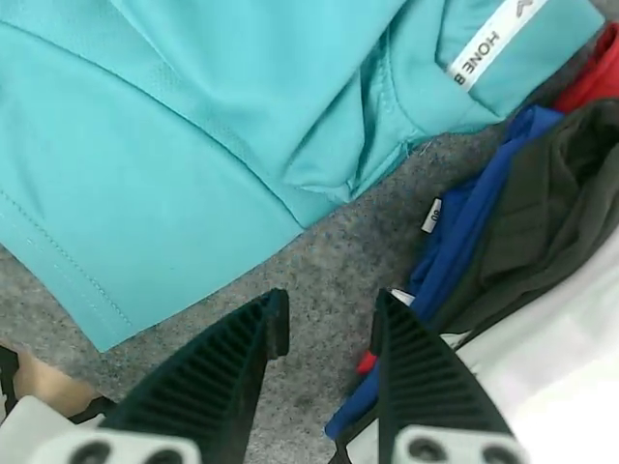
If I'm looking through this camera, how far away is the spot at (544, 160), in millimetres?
It's 127 millimetres away.
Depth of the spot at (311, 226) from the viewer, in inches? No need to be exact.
The spot at (311, 226) sits about 7 inches away.
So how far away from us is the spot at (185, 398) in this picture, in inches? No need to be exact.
I'd estimate 3 inches.
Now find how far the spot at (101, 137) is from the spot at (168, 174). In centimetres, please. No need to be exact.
Around 3 centimetres.
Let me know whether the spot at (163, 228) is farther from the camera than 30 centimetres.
no
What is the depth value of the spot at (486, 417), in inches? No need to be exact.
It's 3 inches away.
